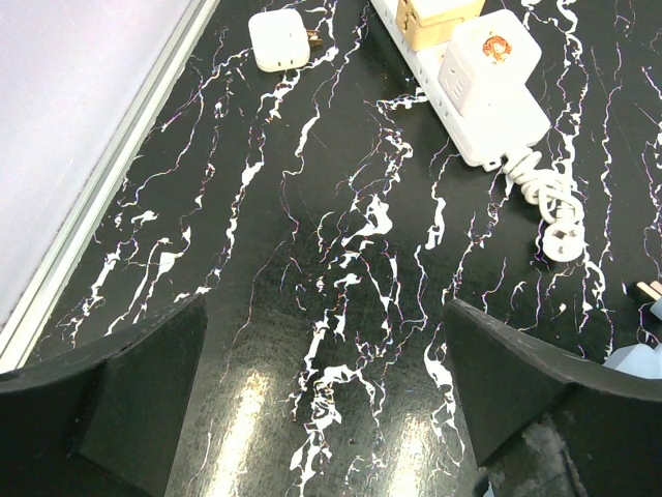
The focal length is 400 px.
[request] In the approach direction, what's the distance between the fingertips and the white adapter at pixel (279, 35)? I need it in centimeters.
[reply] 35.1 cm
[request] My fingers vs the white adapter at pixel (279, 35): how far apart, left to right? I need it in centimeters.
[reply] left 5.4 cm
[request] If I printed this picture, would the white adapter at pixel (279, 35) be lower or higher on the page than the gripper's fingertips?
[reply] higher
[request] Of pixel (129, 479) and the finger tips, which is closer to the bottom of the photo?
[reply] pixel (129, 479)
